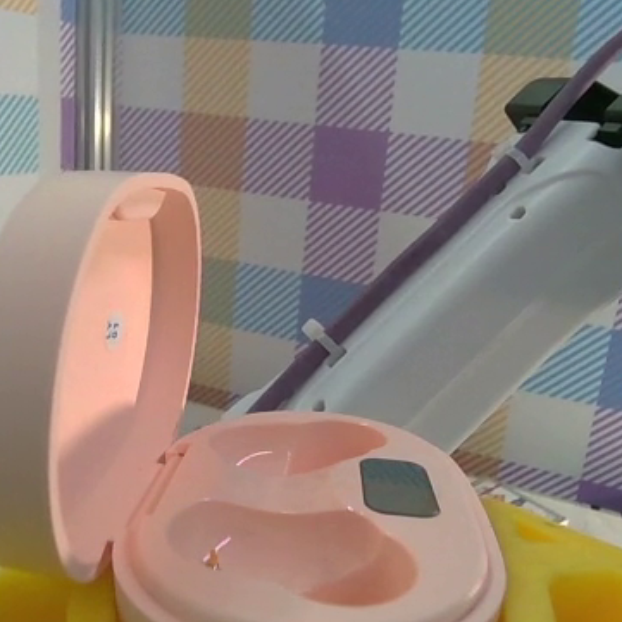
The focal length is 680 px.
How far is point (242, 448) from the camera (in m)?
0.092
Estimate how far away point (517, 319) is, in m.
0.222
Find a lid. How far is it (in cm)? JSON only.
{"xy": [83, 374], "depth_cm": 8.4}
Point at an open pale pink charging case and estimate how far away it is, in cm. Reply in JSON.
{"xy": [312, 562], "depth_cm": 7.0}
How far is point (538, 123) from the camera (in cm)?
24.1
